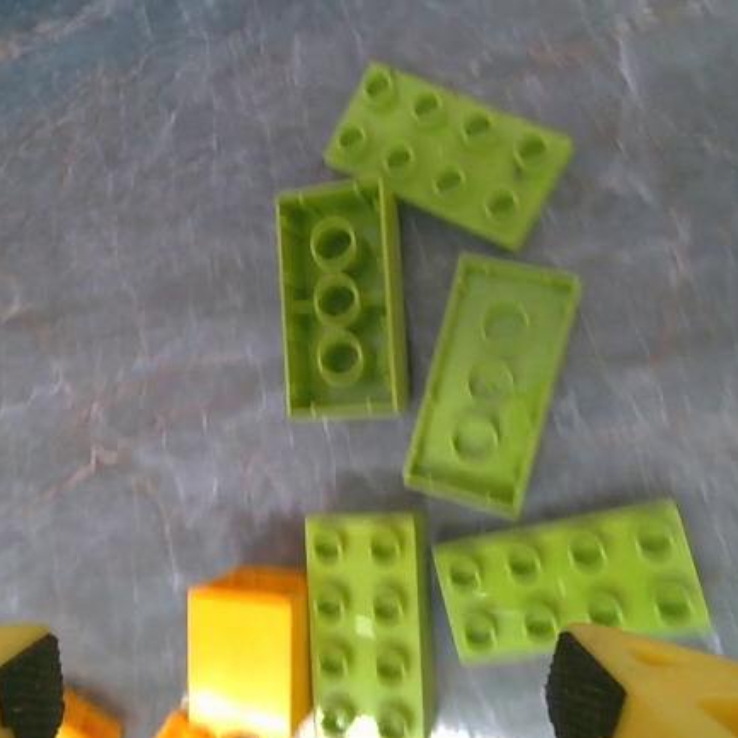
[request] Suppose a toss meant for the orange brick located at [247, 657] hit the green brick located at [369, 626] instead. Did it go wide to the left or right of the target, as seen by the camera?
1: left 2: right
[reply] 2
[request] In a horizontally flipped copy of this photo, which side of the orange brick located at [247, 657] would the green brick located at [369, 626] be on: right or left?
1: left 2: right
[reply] 1
